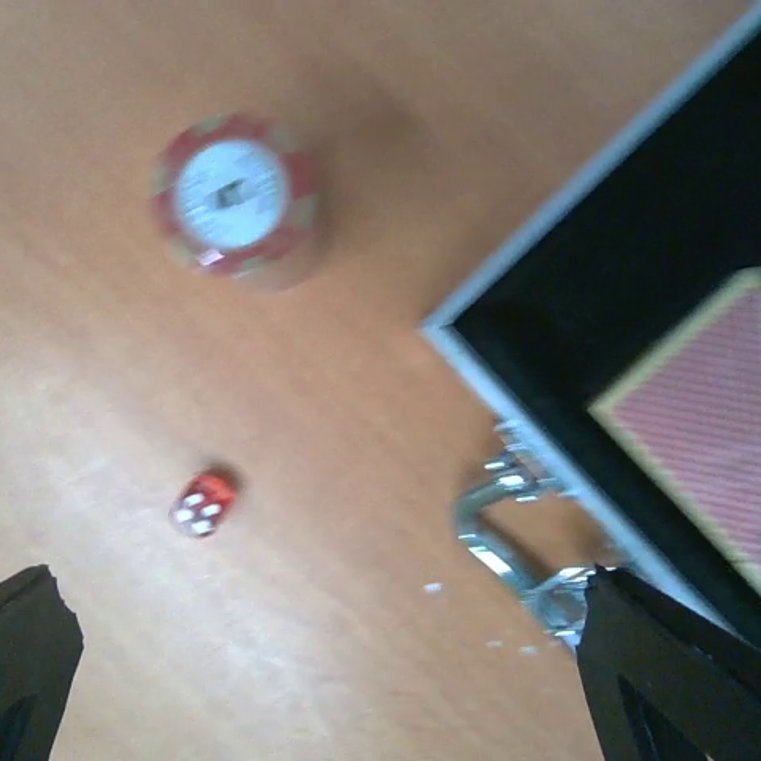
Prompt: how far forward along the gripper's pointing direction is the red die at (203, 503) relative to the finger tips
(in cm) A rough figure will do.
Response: 10

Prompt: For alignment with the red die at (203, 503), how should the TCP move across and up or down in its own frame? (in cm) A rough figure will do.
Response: left by 4; down by 6

